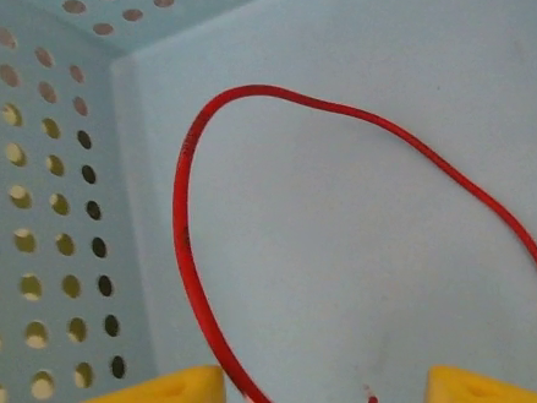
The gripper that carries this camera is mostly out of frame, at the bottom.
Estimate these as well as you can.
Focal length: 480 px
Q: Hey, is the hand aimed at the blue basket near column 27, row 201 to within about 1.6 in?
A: No.
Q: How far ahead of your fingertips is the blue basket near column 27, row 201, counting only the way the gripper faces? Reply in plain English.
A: Counting only the direction the gripper points, the blue basket near column 27, row 201 is ahead of the jaw tips by 74 mm.
